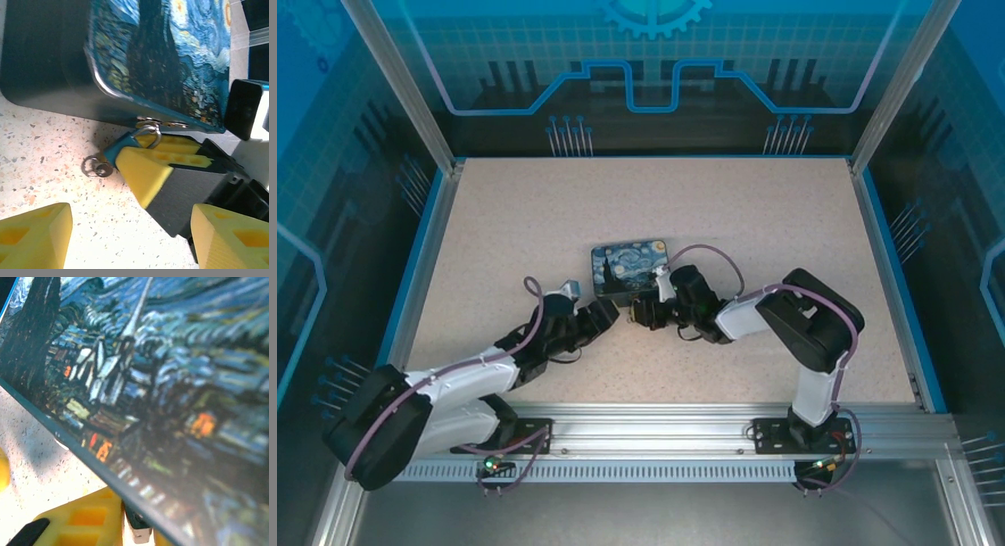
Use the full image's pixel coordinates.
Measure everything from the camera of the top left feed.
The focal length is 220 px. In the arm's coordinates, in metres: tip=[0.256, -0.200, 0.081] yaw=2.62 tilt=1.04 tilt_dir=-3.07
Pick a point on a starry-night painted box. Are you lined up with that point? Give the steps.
Starry-night painted box: pixel (162, 50)
Where the gripper would land if lowered vertically: (39, 191)
Offset right in the image ≈ 0.017 m
Offset up in the image ≈ 0.075 m
Image right, in the arm's axes = (cos(yaw), sin(yaw)) = (cos(2.62), sin(2.62)) = (-0.867, 0.498)
Image up, in the arm's axes = (-sin(yaw), cos(yaw)) = (-0.498, -0.867)
Move = offset right × image right + offset up × image up = 0.017 × (-0.867, 0.498) + 0.075 × (-0.498, -0.867) = (-0.052, -0.057) m
Goal = tip + move = (0.256, -0.200) + (-0.052, -0.057) = (0.204, -0.257) m
Distance to move = √((-0.052)² + (-0.057)²) = 0.077 m
Lined up (within 0.02 m)? 0.077 ≥ 0.02, so no
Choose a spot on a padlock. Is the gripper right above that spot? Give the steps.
Padlock: pixel (116, 148)
Where the gripper would land if lowered vertically: (39, 191)
Offset right in the image ≈ 0.045 m
Offset up in the image ≈ 0.026 m
Image right, in the arm's axes = (cos(yaw), sin(yaw)) = (cos(2.62), sin(2.62)) = (-0.867, 0.498)
Image up, in the arm's axes = (-sin(yaw), cos(yaw)) = (-0.498, -0.867)
Move = offset right × image right + offset up × image up = 0.045 × (-0.867, 0.498) + 0.026 × (-0.498, -0.867) = (-0.052, 0.000) m
Goal = tip + move = (0.256, -0.200) + (-0.052, 0.000) = (0.204, -0.200) m
Distance to move = √((-0.052)² + 0.000²) = 0.052 m
Lined up (within 0.02 m)? 0.052 ≥ 0.02, so no
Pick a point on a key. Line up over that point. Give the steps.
Key: pixel (96, 166)
Where the gripper would land if lowered vertically: (39, 191)
Offset right in the image ≈ 0.049 m
Offset up in the image ≈ 0.012 m
Image right, in the arm's axes = (cos(yaw), sin(yaw)) = (cos(2.62), sin(2.62)) = (-0.867, 0.498)
Image up, in the arm's axes = (-sin(yaw), cos(yaw)) = (-0.498, -0.867)
Move = offset right × image right + offset up × image up = 0.049 × (-0.867, 0.498) + 0.012 × (-0.498, -0.867) = (-0.048, 0.014) m
Goal = tip + move = (0.256, -0.200) + (-0.048, 0.014) = (0.208, -0.186) m
Distance to move = √((-0.048)² + 0.014²) = 0.050 m
Lined up to begin with (within 0.02 m)? 0.050 ≥ 0.02, so no
